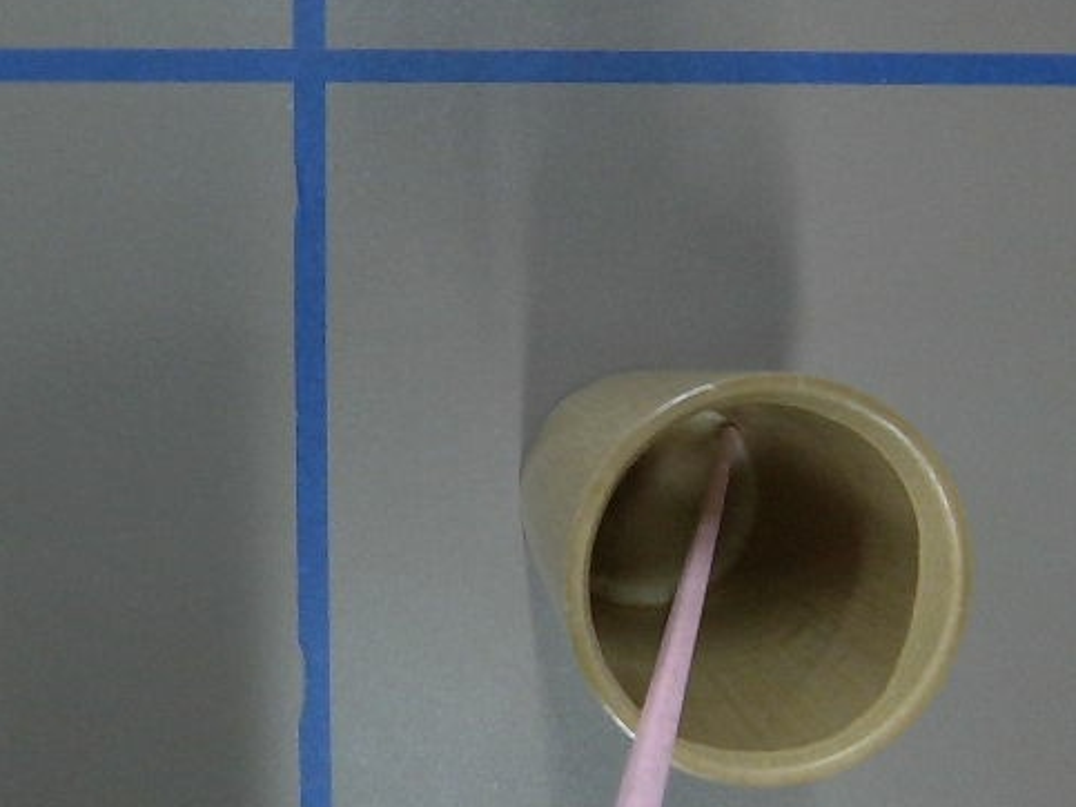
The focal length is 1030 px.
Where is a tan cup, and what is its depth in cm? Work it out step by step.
Pixel: (562, 527)
Edge pixels: (747, 373), (747, 783)
Span in pixels = 783 - 373 = 410 px
True span ~ 8.0 cm
Distance = focal length * true span / span in pixels = 1030 * 8.0 / 410 = 20.1 cm
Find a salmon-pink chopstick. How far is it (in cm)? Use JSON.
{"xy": [667, 723], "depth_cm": 19.7}
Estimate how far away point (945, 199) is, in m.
0.325
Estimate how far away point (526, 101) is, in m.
0.321
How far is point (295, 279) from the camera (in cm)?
32.1
